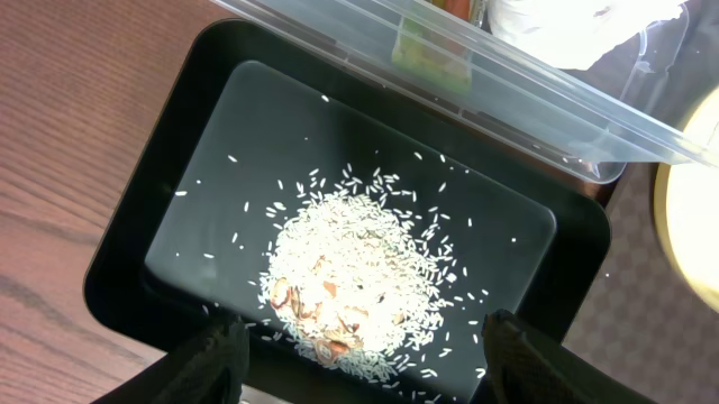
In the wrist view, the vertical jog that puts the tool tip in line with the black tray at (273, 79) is 4.0 centimetres up.
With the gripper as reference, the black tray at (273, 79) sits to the left.
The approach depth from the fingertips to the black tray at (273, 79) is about 17.5 centimetres.
